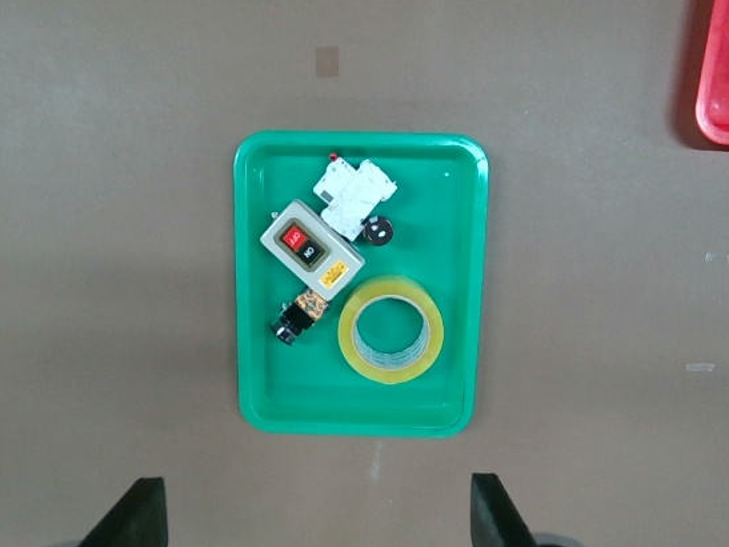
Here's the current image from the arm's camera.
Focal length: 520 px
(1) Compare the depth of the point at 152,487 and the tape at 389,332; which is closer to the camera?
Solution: the point at 152,487
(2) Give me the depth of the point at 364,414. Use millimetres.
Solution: 594 mm
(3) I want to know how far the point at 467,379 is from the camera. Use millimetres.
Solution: 572 mm
